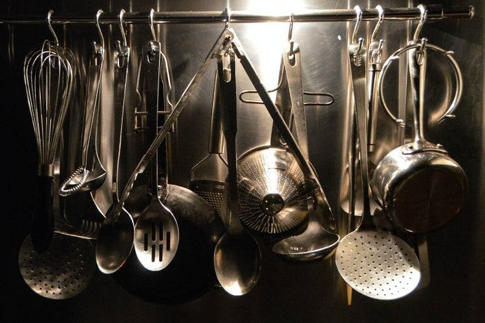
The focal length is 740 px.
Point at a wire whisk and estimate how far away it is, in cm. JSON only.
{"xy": [46, 123], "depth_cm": 101.9}
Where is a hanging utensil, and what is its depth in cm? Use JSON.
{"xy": [370, 243], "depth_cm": 102.8}
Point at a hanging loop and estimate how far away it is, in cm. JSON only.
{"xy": [99, 27], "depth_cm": 102.7}
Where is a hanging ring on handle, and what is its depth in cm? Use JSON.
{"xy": [453, 67], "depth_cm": 103.0}
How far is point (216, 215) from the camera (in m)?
1.061
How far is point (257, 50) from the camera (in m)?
1.073
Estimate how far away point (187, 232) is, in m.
1.055
